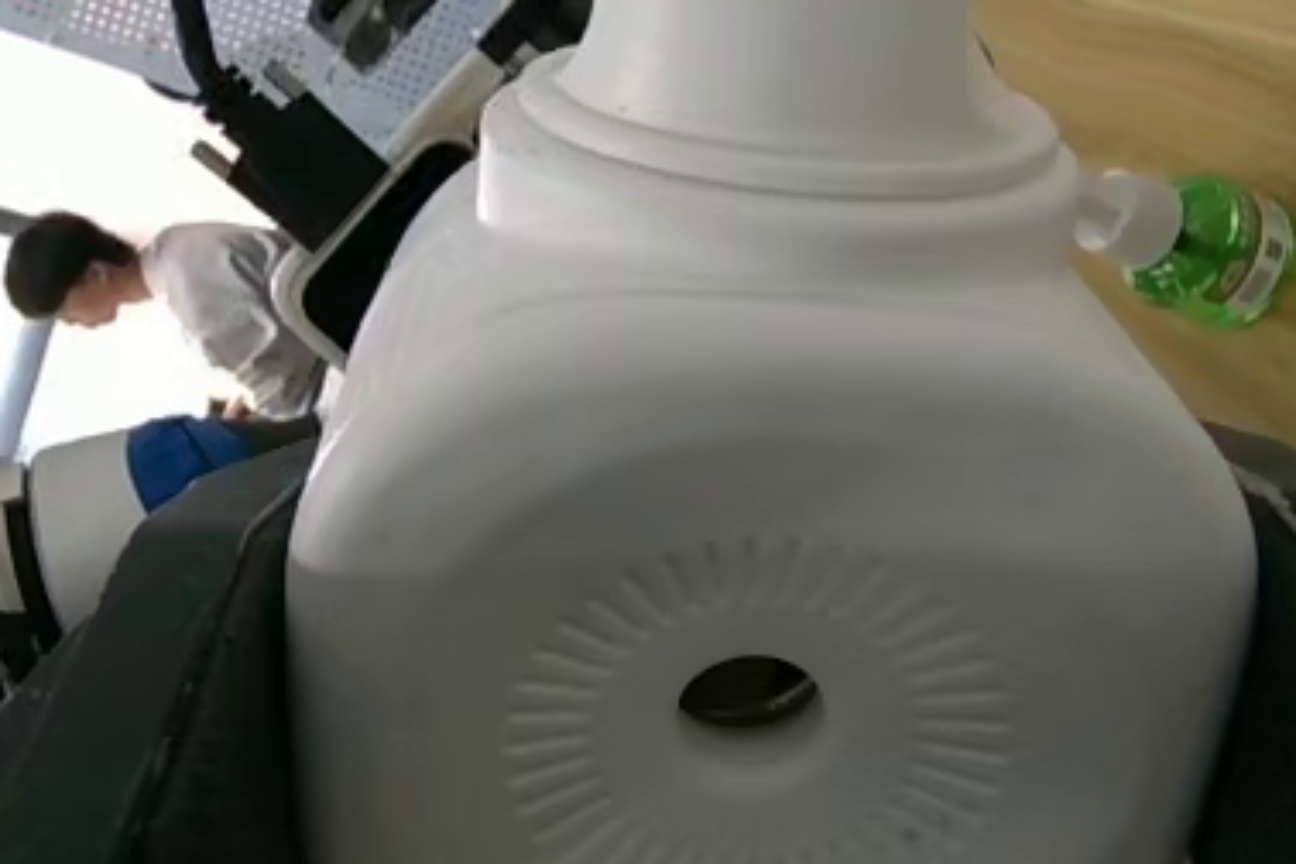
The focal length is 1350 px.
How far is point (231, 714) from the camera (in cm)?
6.9
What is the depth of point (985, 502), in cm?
7.0
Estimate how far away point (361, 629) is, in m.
0.072
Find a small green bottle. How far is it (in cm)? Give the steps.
Location: (1201, 248)
Edges: (1156, 304), (1205, 176)
Size in the image = √((1205 − 1156)² + (304 − 176)²) = 137 px
Actual size ≈ 4.0 cm
Distance from the camera = focal length × actual size ÷ size in the image = 1350 × 4.0 ÷ 137 = 39.4 cm
